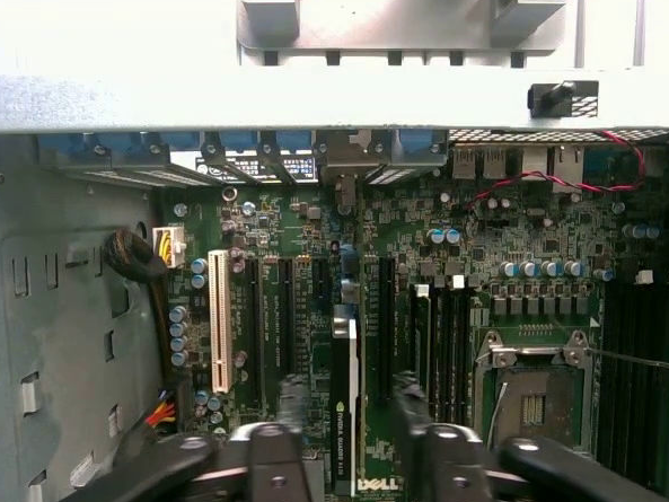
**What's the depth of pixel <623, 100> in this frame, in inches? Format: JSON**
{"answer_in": 4.9}

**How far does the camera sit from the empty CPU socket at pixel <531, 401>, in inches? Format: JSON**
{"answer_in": 11.2}

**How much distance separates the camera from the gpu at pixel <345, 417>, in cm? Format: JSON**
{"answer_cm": 20.9}

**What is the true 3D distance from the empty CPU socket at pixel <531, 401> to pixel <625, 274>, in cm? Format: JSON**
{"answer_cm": 9.7}

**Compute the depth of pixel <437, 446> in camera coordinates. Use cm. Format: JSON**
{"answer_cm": 9.9}

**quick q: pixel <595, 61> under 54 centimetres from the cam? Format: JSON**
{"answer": true}

